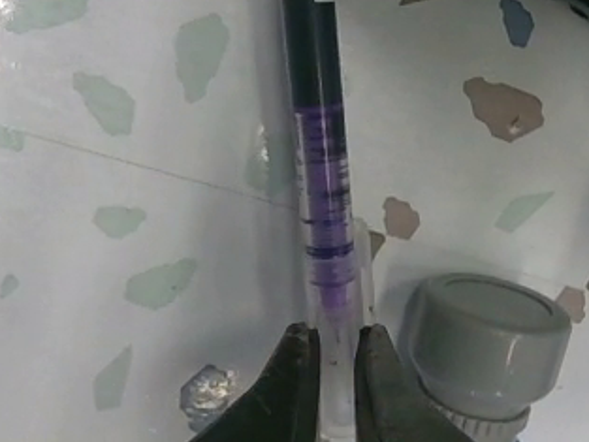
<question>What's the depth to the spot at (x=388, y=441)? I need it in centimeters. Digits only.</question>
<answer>9</answer>
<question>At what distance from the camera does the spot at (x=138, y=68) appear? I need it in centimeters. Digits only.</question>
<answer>15</answer>
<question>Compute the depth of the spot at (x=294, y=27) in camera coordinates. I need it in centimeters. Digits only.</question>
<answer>13</answer>
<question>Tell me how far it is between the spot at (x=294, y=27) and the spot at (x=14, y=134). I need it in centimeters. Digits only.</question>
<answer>6</answer>
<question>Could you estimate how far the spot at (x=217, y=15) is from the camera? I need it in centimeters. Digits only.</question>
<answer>15</answer>
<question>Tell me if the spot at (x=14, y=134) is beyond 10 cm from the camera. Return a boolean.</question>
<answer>True</answer>
